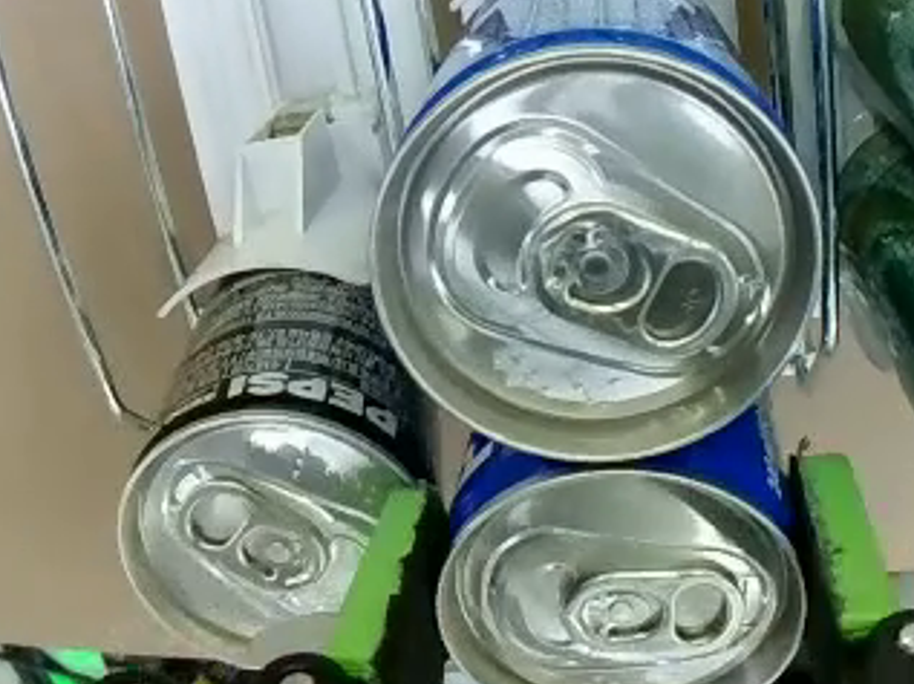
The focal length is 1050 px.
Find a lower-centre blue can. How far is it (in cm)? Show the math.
Location: (615, 598)
Edge pixels: (439, 597), (795, 563)
Span in the image = √((795 − 439)² + (597 − 563)²) = 358 px
Real span ≈ 4.6 cm
Depth = focal length × real span / span in the image = 1050 × 4.6 / 358 = 13.5 cm
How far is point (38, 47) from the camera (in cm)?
25.4
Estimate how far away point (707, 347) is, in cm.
12.1
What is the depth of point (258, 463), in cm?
15.5
